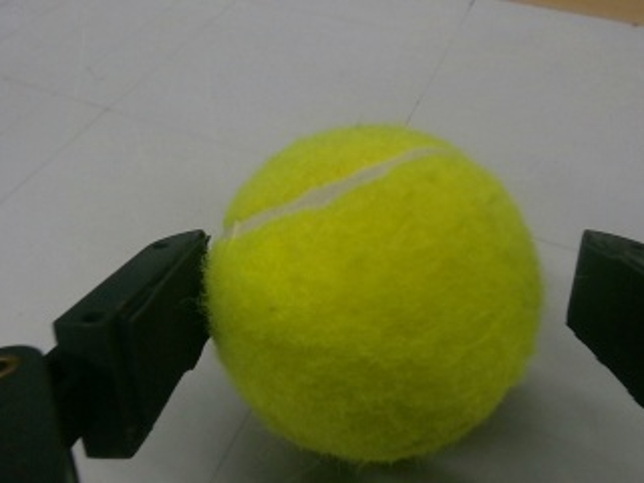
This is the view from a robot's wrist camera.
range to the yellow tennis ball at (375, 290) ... 6.4 cm
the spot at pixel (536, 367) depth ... 11.5 cm
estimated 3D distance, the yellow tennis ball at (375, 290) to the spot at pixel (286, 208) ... 2.0 cm
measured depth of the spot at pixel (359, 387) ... 6.5 cm
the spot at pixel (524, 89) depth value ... 18.1 cm
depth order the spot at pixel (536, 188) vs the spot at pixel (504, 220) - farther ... The spot at pixel (536, 188)
